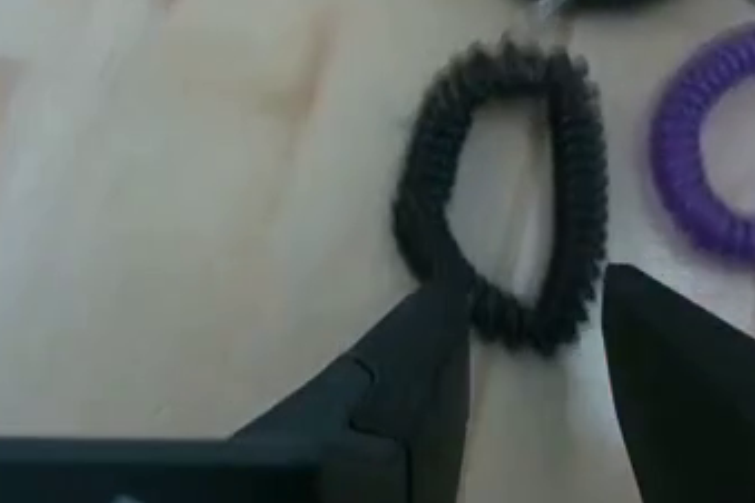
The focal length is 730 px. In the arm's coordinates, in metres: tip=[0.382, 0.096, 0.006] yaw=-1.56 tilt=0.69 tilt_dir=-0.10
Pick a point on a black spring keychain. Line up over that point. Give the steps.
Black spring keychain: pixel (502, 190)
Going straight down, the gripper lands at: (520, 302)
Gap right in the image ≈ -0.003 m
Gap up in the image ≈ 0.021 m
Image right, in the arm's axes = (cos(yaw), sin(yaw)) = (cos(-1.56), sin(-1.56)) = (0.011, -1.000)
Image up, in the arm's axes = (-sin(yaw), cos(yaw)) = (1.000, 0.011)
Move = gap right × image right + gap up × image up = -0.003 × (0.011, -1.000) + 0.021 × (1.000, 0.011) = (0.021, 0.003) m
New position = tip + move = (0.382, 0.096) + (0.021, 0.003) = (0.403, 0.099) m
Distance to move = √(0.021² + 0.003²) = 0.021 m
Lined up before moving (within 0.02 m)? 0.021 ≥ 0.02, so no
